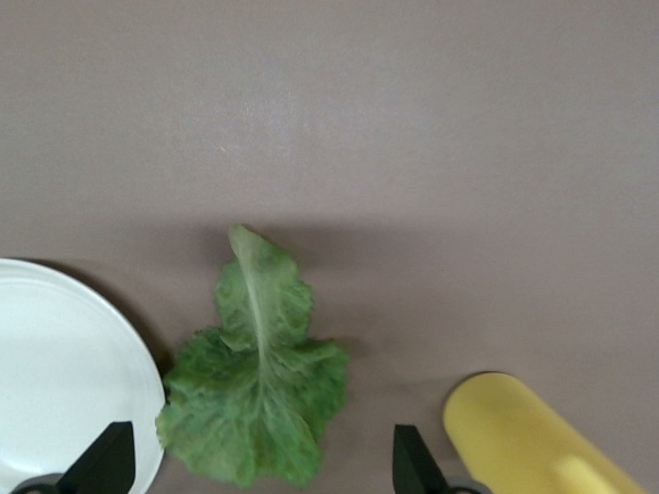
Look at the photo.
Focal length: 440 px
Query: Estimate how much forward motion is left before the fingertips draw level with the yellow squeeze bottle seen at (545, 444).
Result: 5.1 cm
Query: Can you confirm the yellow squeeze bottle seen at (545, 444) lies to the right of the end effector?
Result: Yes
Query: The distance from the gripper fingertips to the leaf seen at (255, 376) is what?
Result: 12.0 cm
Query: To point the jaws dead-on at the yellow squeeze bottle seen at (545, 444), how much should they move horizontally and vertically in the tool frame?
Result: Right 13.6 cm; down 3.2 cm
